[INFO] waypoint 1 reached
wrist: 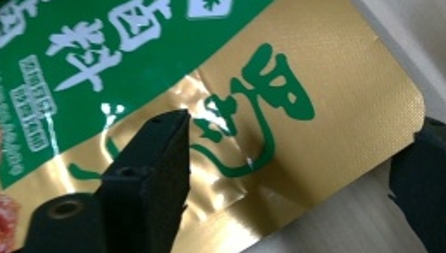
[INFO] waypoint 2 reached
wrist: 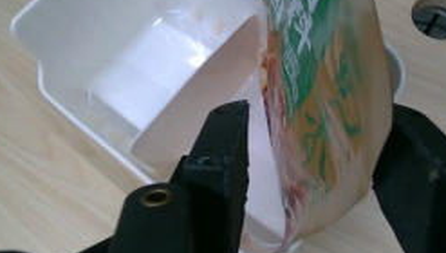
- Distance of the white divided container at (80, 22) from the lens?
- 12.2 inches
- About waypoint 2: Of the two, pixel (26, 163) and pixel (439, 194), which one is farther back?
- Pixel (26, 163)
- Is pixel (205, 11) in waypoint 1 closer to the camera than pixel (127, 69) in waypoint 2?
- Yes
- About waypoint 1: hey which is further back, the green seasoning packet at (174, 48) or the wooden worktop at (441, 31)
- The green seasoning packet
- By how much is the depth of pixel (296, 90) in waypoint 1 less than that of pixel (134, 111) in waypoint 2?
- 8.9 inches
